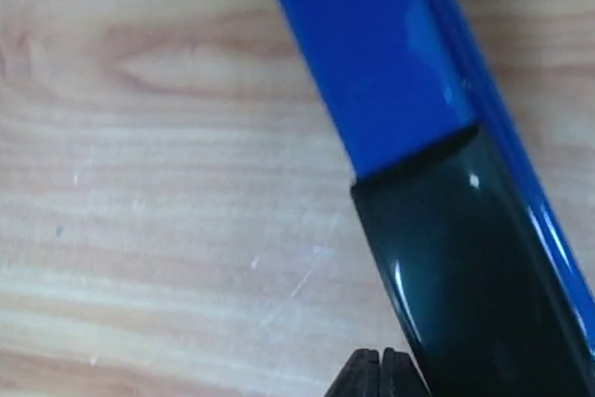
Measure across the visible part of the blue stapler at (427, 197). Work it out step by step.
Real span ~ 3.2 cm
Edge pixels: (362, 224), (527, 157)
Span in pixels = sqrt((527 - 362)**2 + (224 - 157)**2) = 178 px
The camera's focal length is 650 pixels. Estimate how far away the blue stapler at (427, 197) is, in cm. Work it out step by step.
Distance = focal length * real span / span in pixels = 650 * 3.2 / 178 = 11.7 cm
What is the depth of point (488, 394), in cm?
11.4
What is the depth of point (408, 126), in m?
0.11
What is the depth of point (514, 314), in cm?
11.1
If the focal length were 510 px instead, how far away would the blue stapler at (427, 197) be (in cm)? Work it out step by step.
Distance = focal length * real span / span in pixels = 510 * 3.2 / 178 = 9.2 cm
